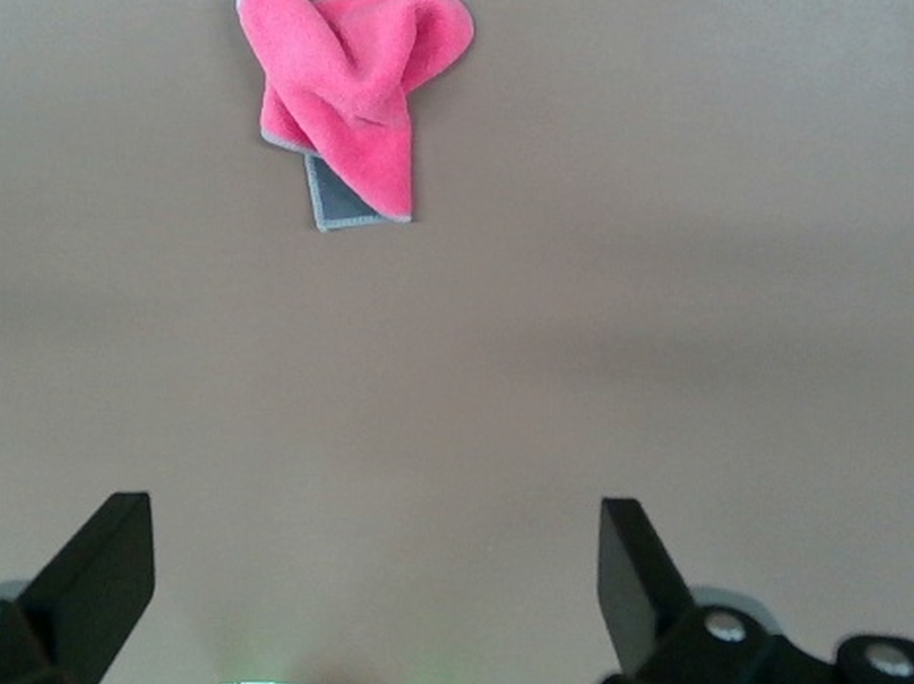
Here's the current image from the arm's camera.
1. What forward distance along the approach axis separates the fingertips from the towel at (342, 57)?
Approximately 344 millimeters
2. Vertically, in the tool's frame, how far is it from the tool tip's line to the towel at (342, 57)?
Up 136 millimeters
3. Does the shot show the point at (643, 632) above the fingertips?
No
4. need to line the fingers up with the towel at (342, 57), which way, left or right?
Left
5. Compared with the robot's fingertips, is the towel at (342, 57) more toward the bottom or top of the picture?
Top
